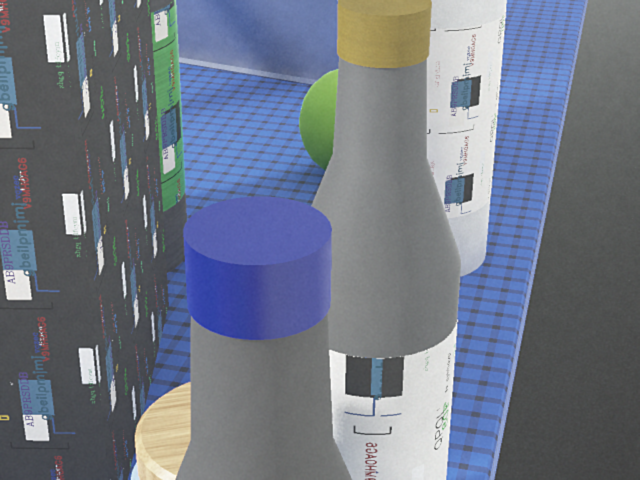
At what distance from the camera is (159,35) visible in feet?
2.059

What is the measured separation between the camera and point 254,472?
25.1cm

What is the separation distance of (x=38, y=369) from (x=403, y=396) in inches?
5.57

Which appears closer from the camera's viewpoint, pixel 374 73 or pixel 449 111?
pixel 374 73

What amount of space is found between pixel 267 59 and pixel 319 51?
0.180 ft

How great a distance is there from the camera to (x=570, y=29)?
1091 millimetres

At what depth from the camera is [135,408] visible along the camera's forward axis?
54.6 cm

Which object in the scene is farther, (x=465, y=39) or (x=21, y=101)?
(x=465, y=39)

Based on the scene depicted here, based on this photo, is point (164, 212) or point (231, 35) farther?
point (231, 35)

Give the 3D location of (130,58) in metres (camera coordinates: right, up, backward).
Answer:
(-0.083, 0.079, -0.522)

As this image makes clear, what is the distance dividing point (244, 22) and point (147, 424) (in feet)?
1.931

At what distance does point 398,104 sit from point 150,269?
240mm

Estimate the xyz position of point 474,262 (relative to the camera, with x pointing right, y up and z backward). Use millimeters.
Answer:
(90, -13, -693)

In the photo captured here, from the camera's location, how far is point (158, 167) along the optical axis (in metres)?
0.612

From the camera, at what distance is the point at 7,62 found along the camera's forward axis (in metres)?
0.397

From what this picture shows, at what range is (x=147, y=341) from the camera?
580mm

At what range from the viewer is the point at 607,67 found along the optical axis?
315.3 cm

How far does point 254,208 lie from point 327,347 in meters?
0.033

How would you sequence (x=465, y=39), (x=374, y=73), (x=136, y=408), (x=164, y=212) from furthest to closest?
(x=164, y=212), (x=465, y=39), (x=136, y=408), (x=374, y=73)

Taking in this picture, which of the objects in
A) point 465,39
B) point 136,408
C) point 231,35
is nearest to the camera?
point 136,408

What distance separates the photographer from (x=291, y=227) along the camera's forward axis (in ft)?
0.795

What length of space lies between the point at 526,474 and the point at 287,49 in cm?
94.2

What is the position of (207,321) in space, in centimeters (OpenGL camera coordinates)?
(-2.3, -1.6, -23.9)
